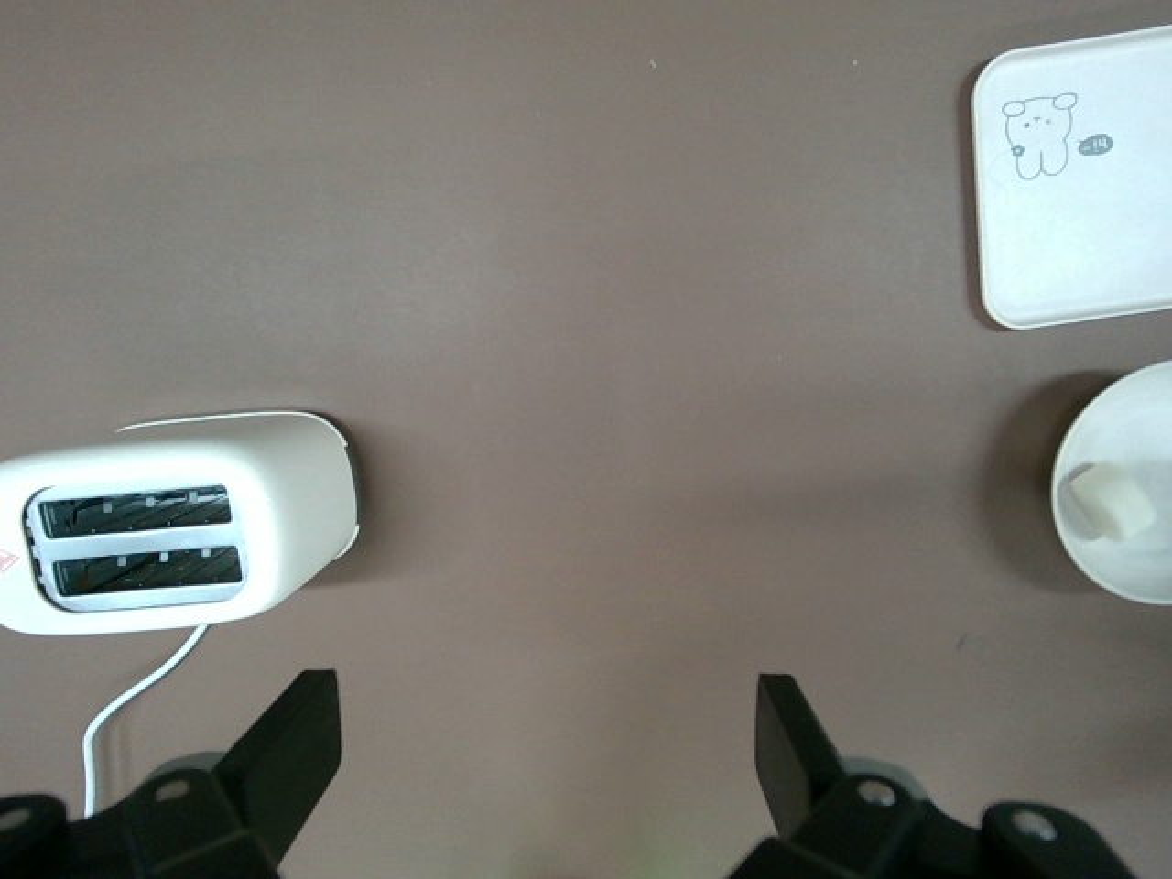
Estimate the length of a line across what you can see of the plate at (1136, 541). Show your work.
Real size: about 18.1 cm
Edge pixels: (1111, 385), (1111, 592)
Apparent size = 592 - 385 = 207 px
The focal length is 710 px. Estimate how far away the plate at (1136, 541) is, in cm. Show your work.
Distance = focal length * real size / apparent size = 710 * 18.1 / 207 = 62.1 cm
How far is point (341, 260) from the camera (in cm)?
59.9
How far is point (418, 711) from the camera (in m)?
0.667
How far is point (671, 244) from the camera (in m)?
0.596
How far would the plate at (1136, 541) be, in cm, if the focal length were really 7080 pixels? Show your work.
Distance = focal length * real size / apparent size = 7080 * 18.1 / 207 = 619.1 cm
